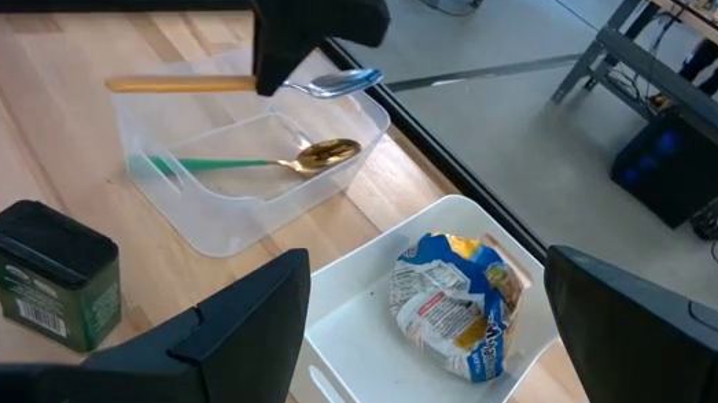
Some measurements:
- lateral/vertical alignment correction for the snack bag at <455, 292>
- 30 millimeters right and 115 millimeters down
- The white bin at <225, 206>: still ahead of the fingertips after they advance 80 millimeters in the direction they face? Yes or no?
- yes
- What left/right and up/down correction puts the white tray at <378, 396> dead ahead of the jaws?
- 24 millimeters left and 192 millimeters down
- How far left or right should I steer the arm to line up with the green handle at <240, 163>?
- 156 millimeters left
- I need to line up with the white bin at <225, 206>. How far sideways?
- 122 millimeters left
- Project the fingertip-to-white tray at <378, 396> vector onto the approach axis: how long is it?
- 153 millimeters
